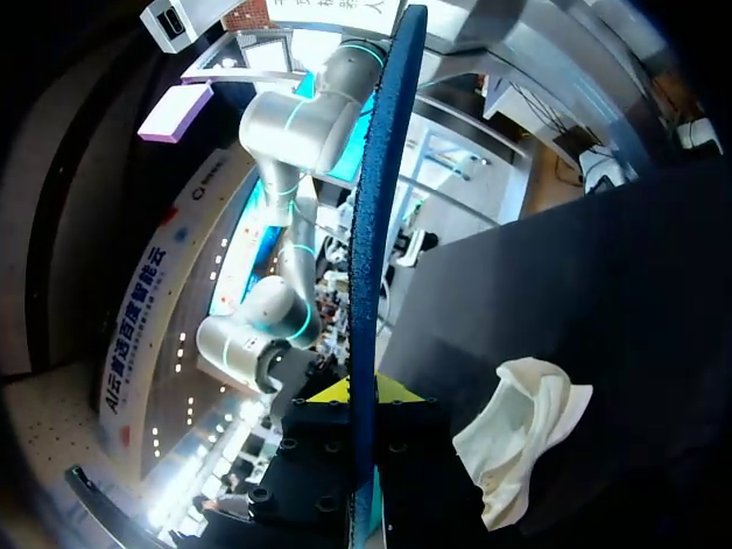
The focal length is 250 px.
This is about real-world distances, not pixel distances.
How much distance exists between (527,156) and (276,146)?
76.48 inches

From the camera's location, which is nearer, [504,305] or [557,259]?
[557,259]

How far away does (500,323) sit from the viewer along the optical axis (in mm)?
400

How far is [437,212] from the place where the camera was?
140.73 inches

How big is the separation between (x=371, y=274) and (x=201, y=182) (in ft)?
21.30

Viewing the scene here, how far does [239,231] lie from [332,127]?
6.93m

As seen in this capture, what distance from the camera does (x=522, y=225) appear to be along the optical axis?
0.42 m

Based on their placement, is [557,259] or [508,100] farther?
[508,100]

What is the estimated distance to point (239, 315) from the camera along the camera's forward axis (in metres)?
0.39

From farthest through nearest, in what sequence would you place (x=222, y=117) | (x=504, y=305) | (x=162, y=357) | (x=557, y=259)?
(x=162, y=357), (x=222, y=117), (x=504, y=305), (x=557, y=259)

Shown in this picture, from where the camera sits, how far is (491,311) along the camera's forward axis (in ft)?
1.45

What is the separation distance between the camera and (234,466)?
3942mm

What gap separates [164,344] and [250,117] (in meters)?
6.62

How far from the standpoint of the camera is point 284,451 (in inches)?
2.40

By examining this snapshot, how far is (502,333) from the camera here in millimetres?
380

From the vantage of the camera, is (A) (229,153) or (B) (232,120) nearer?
(B) (232,120)

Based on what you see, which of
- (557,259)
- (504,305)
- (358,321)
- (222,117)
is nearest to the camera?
(358,321)

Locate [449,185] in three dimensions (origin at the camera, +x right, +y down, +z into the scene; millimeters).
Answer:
(1260, -1351, 3431)

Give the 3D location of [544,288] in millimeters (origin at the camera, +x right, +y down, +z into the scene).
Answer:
(281, 20, 313)

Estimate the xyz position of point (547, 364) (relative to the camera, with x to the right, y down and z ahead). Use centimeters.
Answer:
(18.0, 8.7, 18.4)

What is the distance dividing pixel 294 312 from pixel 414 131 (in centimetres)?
349.0

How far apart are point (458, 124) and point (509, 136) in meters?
0.46

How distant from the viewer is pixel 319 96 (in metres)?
0.33
